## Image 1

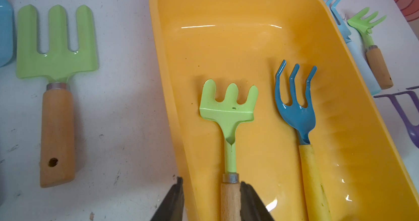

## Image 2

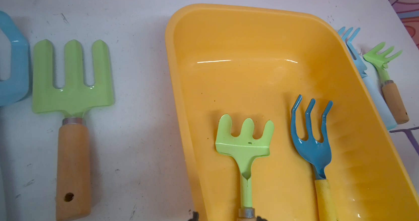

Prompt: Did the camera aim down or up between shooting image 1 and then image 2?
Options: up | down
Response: up

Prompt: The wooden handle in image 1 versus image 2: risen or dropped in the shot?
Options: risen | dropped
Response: risen

